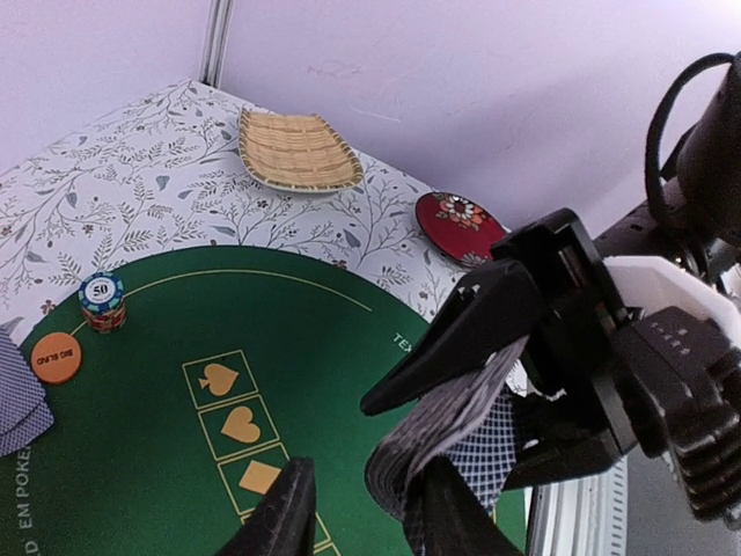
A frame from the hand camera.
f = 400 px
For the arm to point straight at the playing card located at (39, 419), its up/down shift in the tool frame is 11 cm down.
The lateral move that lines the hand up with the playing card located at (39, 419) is 25 cm left.
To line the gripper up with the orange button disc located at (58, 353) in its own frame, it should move 26 cm left and 9 cm down.
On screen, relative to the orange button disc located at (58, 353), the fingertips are lower.
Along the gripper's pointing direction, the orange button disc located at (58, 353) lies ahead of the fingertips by 14 cm.
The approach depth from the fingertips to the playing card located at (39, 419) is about 8 cm.
